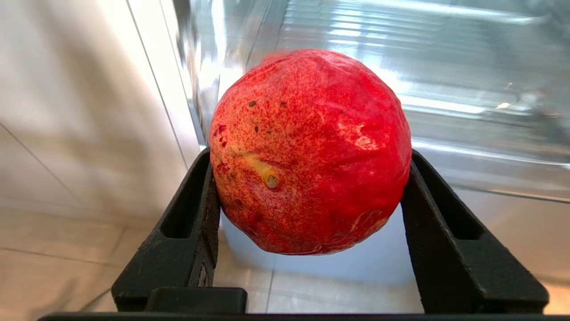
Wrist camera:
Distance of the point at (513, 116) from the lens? 440 millimeters
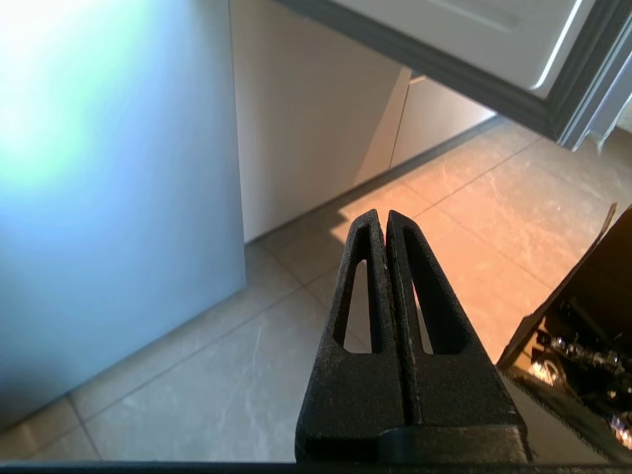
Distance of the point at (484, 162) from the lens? 1619 millimeters
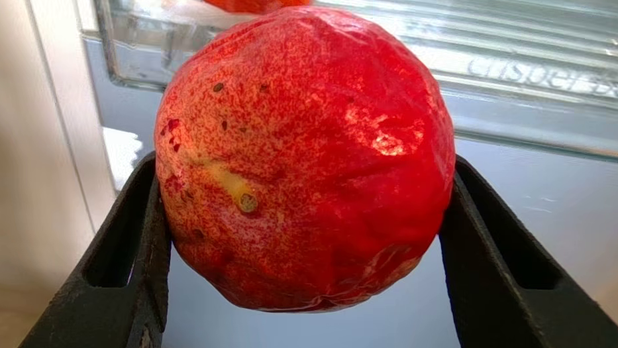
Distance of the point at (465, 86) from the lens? 419 millimeters
